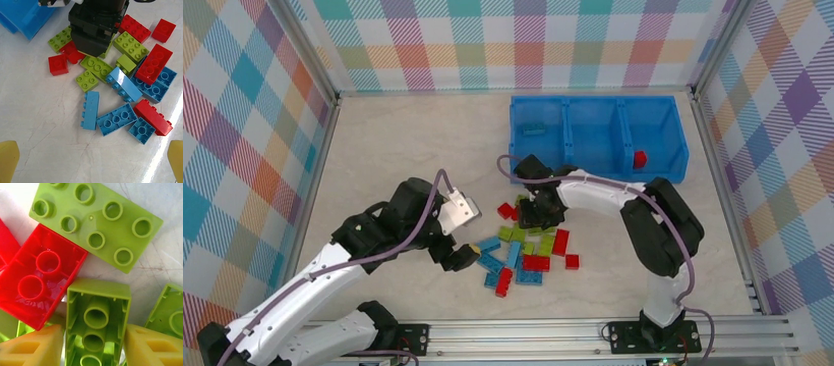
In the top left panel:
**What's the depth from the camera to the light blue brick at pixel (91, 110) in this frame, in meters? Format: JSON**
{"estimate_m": 0.245}

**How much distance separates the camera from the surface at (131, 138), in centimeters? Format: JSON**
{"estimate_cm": 25.9}

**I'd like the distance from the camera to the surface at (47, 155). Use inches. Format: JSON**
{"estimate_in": 10.2}

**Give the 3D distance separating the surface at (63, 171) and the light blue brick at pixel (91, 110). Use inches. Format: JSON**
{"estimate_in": 4.6}

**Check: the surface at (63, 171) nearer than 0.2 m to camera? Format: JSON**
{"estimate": false}

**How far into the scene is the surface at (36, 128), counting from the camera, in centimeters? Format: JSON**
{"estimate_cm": 27.3}

